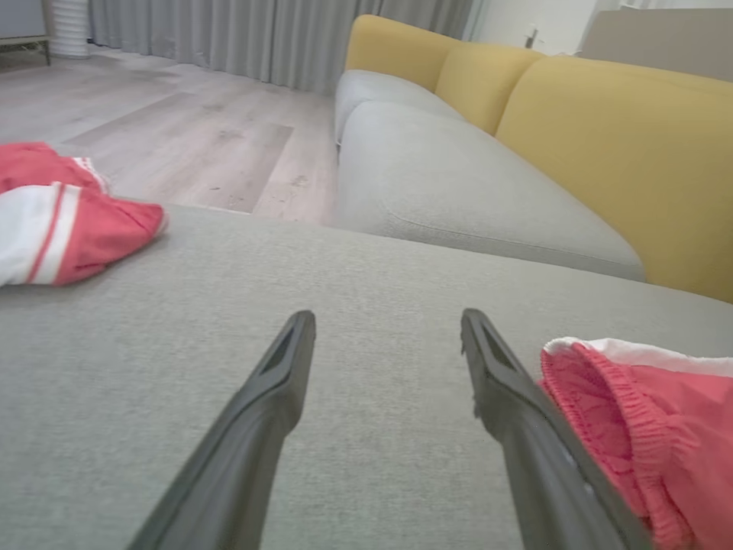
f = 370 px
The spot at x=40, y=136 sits 1379mm from the camera.
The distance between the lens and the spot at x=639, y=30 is 1250mm.
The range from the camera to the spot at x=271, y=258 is 332mm.
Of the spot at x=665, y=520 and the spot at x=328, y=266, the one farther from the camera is the spot at x=328, y=266.
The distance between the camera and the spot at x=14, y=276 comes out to 231mm.
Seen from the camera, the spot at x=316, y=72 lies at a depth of 3358mm.
